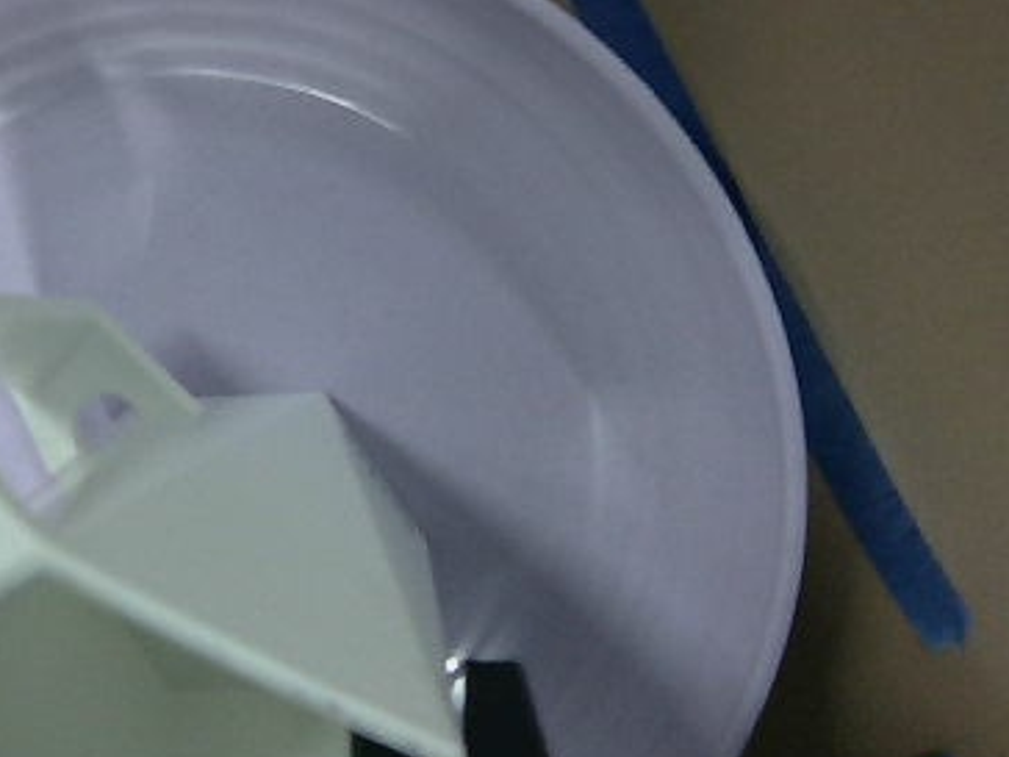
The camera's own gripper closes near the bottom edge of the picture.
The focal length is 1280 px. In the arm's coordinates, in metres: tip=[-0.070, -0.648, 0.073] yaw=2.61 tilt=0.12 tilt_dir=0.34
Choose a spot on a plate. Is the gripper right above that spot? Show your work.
Plate: pixel (248, 115)
Going straight down, the gripper lands at: (450, 515)
Offset right in the picture ≈ -0.034 m
Offset up in the picture ≈ 0.071 m
Picture right, in the arm's axes = (cos(yaw), sin(yaw)) = (cos(2.61), sin(2.61)) = (-0.862, 0.507)
Picture up, in the arm's axes = (-sin(yaw), cos(yaw)) = (-0.507, -0.862)
Move = offset right × picture right + offset up × picture up = -0.034 × (-0.862, 0.507) + 0.071 × (-0.507, -0.862) = (-0.007, -0.078) m
New position = tip + move = (-0.070, -0.648) + (-0.007, -0.078) = (-0.077, -0.726) m
Length of the move = √((-0.007)² + (-0.078)²) = 0.078 m
Lined up (within 0.02 m)? 0.078 ≥ 0.02, so no
